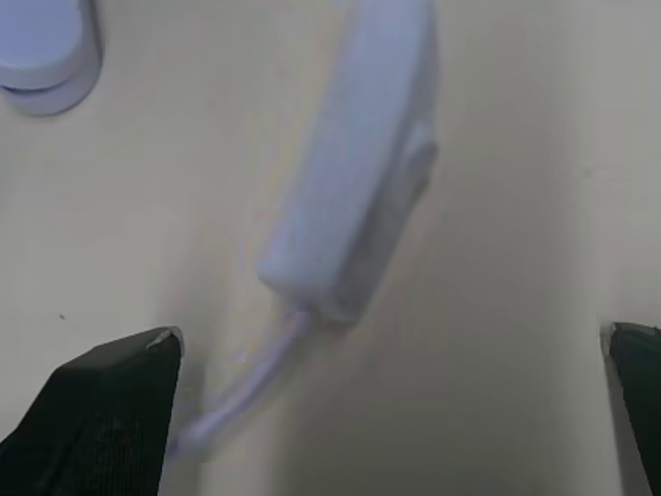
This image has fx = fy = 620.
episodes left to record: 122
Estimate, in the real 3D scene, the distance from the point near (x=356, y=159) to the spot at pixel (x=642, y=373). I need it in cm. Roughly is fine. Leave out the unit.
5

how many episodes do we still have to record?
There are 122 episodes left to record.

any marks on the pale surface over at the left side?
Yes, there's a small dark speck on it.

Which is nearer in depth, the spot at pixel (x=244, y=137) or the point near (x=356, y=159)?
point near (x=356, y=159)

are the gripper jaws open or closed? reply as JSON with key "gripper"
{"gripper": "open"}

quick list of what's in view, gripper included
pale block with cord, rounded pale object, two dark gripper fingers

